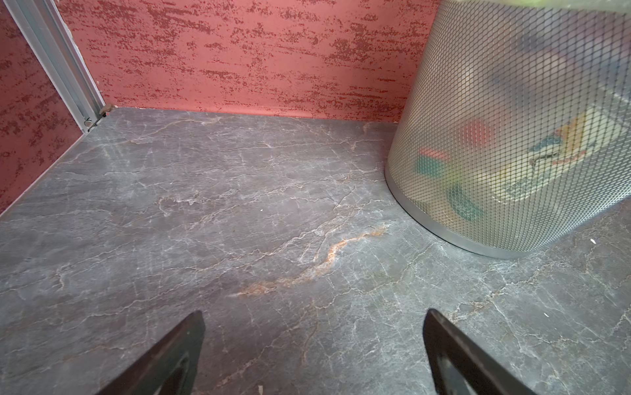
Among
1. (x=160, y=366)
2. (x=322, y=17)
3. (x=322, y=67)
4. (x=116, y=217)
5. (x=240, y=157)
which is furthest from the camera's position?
(x=322, y=67)

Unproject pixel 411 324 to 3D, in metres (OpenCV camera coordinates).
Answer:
(0.083, 0.102, 0.188)

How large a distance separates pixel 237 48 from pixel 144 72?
0.158 meters

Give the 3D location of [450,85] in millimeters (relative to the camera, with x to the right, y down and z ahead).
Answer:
(123, -93, 199)

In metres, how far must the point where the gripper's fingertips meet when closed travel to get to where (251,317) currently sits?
0.103

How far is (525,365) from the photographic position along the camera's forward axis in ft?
0.586

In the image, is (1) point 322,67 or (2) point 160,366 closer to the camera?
(2) point 160,366

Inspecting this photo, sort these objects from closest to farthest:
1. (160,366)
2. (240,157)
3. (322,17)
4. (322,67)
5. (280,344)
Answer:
(160,366)
(280,344)
(240,157)
(322,17)
(322,67)

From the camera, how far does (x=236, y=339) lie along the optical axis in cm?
16.5

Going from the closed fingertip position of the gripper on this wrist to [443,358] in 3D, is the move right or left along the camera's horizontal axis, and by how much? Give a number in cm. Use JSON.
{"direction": "right", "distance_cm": 4.8}

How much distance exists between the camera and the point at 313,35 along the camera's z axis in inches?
14.09

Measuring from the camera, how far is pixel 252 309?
18.1 centimetres

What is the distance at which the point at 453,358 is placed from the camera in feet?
0.247

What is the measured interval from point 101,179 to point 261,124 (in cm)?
22.1

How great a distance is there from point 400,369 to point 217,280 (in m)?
0.160

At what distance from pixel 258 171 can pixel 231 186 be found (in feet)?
0.136

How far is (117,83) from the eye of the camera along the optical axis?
1.203 feet

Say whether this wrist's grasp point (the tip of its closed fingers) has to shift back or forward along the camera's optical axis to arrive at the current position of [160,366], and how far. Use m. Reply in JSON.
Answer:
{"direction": "back", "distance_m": 0.026}

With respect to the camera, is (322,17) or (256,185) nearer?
(256,185)

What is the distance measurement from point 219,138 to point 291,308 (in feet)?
0.852

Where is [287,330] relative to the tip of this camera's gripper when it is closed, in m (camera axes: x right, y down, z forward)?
(-0.019, 0.048, 0.080)

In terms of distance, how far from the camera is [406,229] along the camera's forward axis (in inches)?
10.23

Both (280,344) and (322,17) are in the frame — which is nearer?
(280,344)

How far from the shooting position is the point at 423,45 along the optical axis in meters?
0.387

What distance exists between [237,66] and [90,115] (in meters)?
0.249

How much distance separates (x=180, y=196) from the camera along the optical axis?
0.253 meters

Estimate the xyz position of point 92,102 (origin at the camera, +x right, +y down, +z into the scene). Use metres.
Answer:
(-0.360, -0.142, 0.361)
